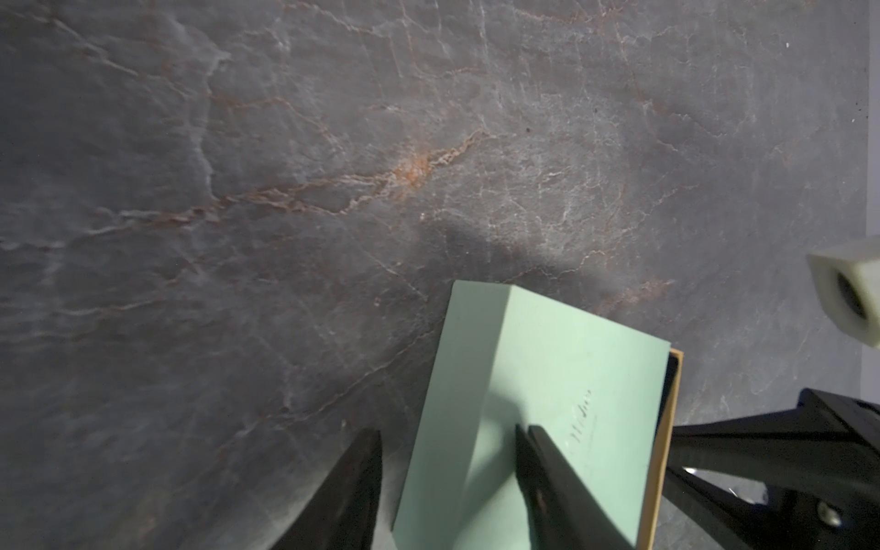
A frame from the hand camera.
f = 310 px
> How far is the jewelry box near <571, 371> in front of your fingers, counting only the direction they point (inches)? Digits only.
0.7
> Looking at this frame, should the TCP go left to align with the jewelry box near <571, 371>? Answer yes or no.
no
